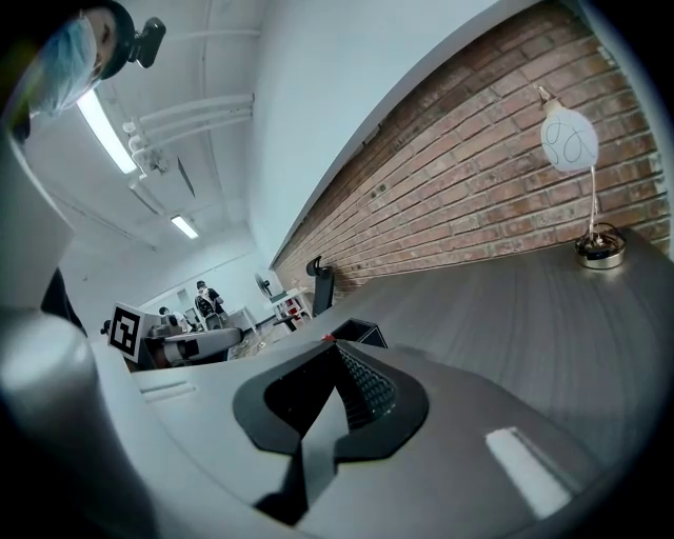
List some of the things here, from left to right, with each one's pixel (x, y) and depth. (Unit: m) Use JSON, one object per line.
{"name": "black office chair", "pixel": [324, 279], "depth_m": 1.309}
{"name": "black box", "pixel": [353, 330], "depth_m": 0.329}

